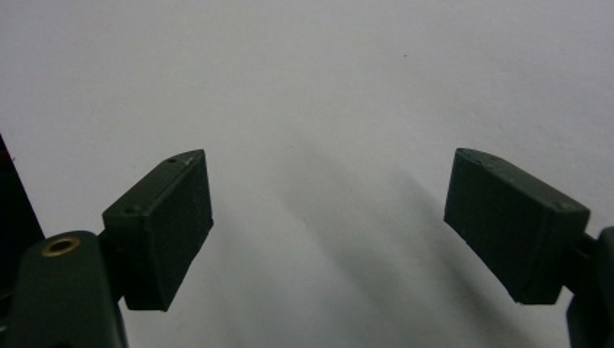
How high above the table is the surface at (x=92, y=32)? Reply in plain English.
It's 0.0 cm up.
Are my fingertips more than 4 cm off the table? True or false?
false
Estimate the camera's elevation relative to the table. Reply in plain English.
The camera is at 12.4 cm.
